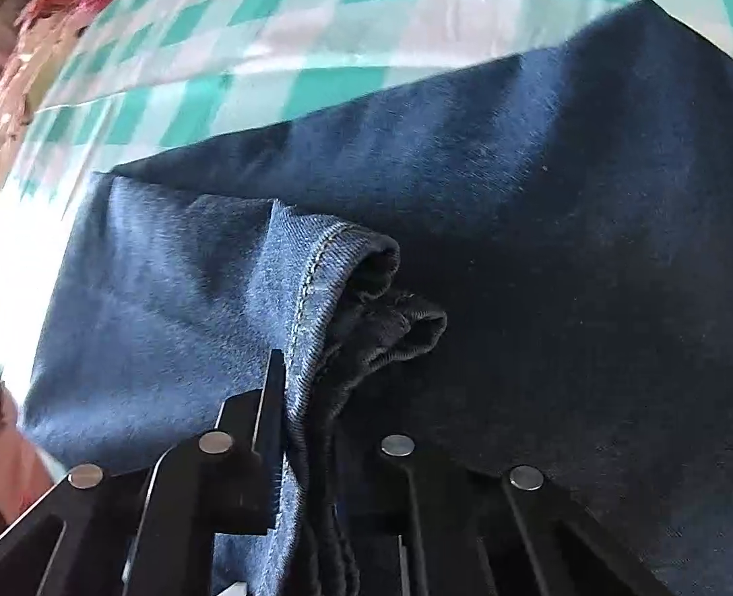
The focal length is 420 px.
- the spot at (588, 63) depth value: 11.0 centimetres
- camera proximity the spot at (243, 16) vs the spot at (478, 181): the spot at (478, 181)
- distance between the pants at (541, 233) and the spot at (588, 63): 6.2 centimetres
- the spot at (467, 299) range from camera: 12.8 centimetres
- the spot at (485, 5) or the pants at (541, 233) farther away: the spot at (485, 5)
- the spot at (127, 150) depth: 28.6 centimetres
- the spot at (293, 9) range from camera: 23.2 centimetres
